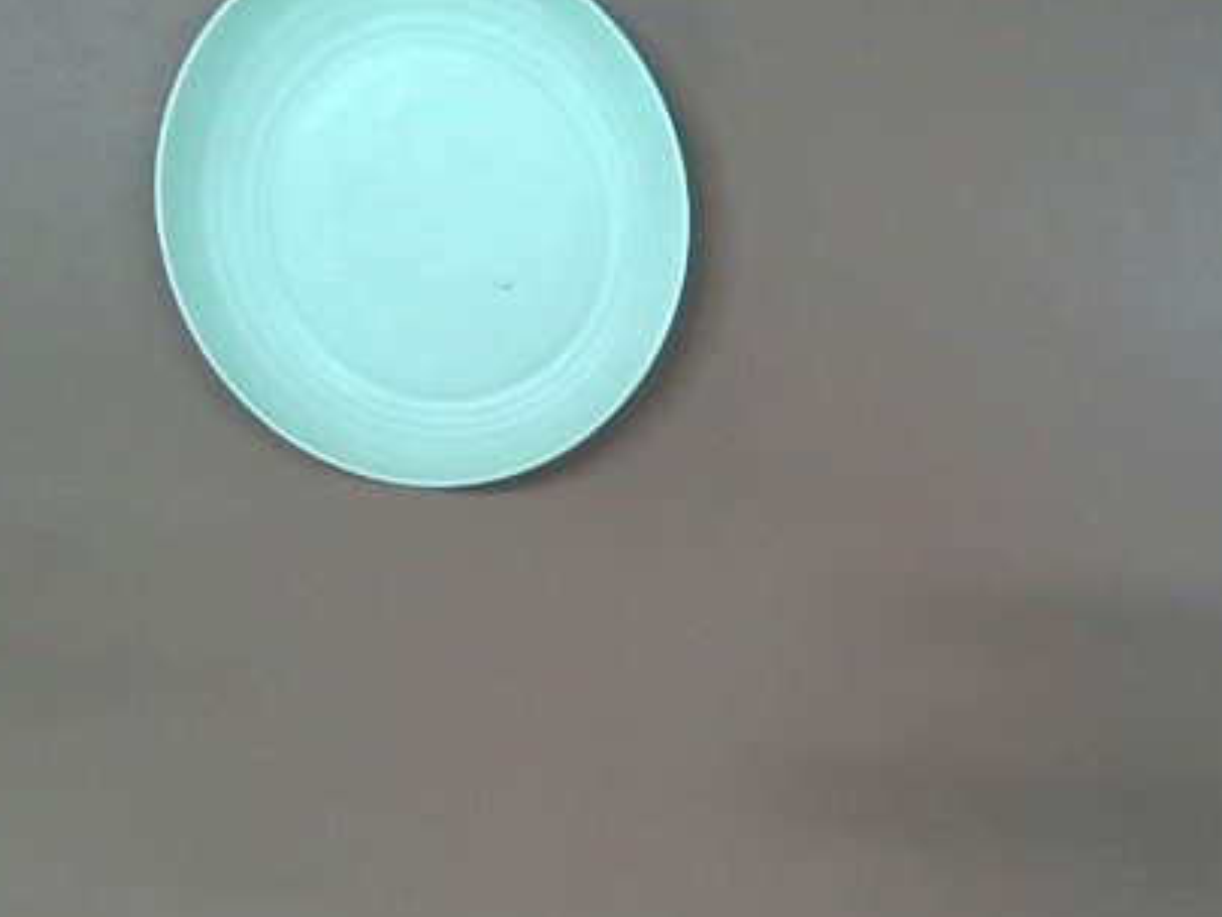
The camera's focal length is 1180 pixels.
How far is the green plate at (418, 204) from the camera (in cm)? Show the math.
Real span ≈ 22.4 cm
Opposite edges: (155, 205), (688, 205)
Span in the image = 688 − 155 = 533 px
Depth = focal length × real span ÷ span in the image = 1180 × 22.4 ÷ 533 = 49.6 cm
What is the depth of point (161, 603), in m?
0.561
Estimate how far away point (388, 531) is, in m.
0.551
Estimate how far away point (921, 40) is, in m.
0.495
